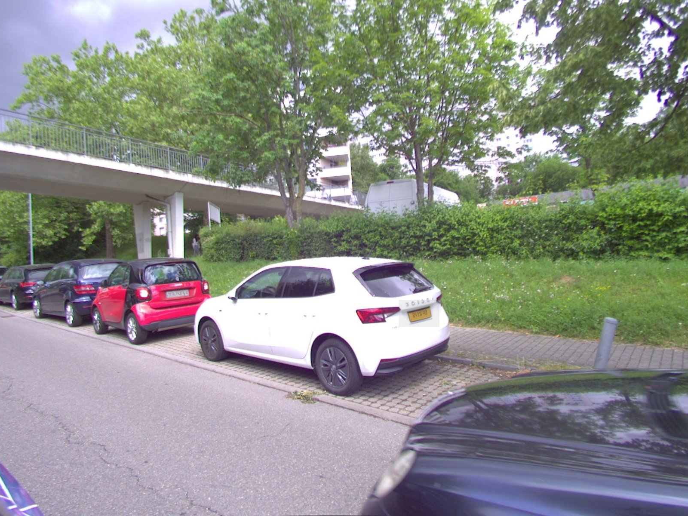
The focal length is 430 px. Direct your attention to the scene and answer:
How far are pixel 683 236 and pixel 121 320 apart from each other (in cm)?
1127

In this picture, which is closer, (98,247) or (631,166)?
(631,166)

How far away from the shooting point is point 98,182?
61.8 feet

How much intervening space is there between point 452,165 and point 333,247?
14.3 ft

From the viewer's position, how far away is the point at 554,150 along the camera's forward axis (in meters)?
11.3

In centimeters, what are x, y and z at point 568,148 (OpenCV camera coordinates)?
(574, -272, 1113)

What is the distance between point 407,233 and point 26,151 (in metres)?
14.5

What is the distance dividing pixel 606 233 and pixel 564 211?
3.20 ft

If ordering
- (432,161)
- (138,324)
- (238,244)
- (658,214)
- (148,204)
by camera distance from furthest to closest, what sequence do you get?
(148,204) → (238,244) → (432,161) → (658,214) → (138,324)

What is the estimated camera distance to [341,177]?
58.8 metres

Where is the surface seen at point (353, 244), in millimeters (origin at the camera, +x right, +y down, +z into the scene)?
(278, -395, 13319)

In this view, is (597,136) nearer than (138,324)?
Yes

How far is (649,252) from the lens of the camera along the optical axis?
29.5 ft

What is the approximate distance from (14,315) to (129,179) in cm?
821

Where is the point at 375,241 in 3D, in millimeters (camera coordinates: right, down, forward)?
(922, -468, 12725)

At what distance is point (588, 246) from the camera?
9684 millimetres

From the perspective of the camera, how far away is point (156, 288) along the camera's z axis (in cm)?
790

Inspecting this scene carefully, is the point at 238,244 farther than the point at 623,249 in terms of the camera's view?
Yes

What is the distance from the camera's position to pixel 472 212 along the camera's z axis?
11.2 meters

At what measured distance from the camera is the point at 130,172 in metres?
19.1

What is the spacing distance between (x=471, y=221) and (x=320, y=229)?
492 centimetres

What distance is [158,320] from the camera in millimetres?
7779

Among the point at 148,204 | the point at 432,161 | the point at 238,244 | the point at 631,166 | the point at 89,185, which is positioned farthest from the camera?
the point at 148,204
